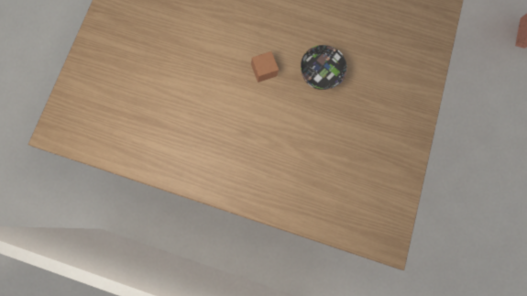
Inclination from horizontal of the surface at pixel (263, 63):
0 deg
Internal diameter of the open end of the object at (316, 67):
10.1 cm
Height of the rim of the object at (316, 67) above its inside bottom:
3.2 cm
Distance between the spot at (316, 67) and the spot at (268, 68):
12.2 cm
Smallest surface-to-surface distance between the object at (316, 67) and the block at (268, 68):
5.0 cm
